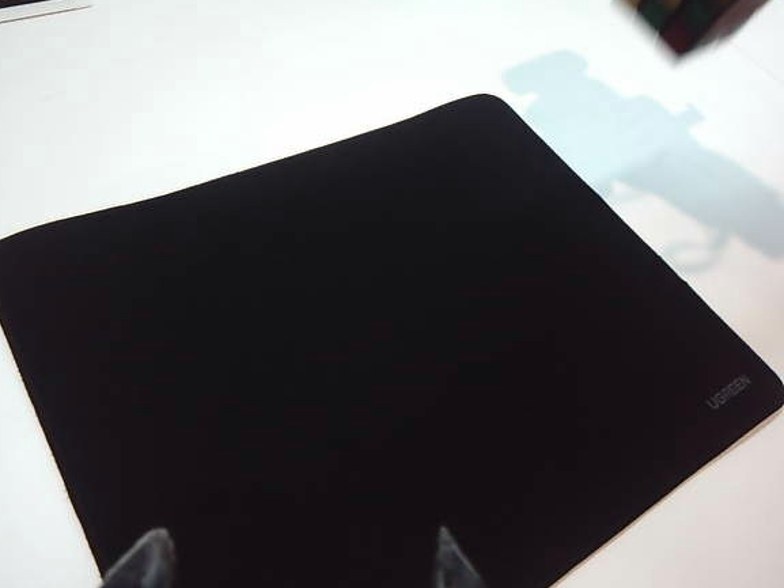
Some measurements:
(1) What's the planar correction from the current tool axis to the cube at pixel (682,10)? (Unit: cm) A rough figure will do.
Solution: 18 cm right; 6 cm up
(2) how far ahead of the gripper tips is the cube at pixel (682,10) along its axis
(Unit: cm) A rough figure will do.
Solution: 32 cm
